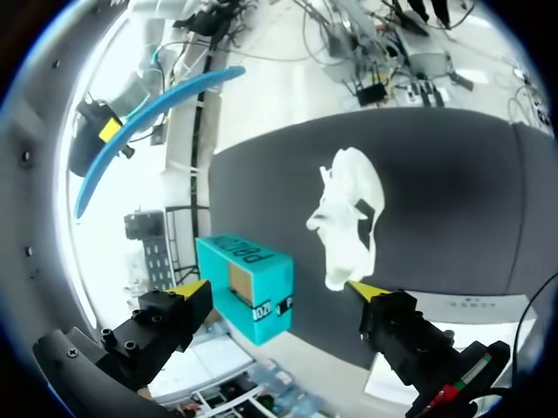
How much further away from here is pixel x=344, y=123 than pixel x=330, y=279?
by 54 mm
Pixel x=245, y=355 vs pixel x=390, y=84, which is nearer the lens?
The nearer one is pixel x=390, y=84.
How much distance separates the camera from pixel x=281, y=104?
About 1547 mm from the camera.
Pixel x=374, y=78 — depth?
Close to 782 mm.
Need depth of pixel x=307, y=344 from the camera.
Looks like 1510 mm.
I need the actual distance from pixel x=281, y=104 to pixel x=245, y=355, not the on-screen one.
Just about 3532 mm.
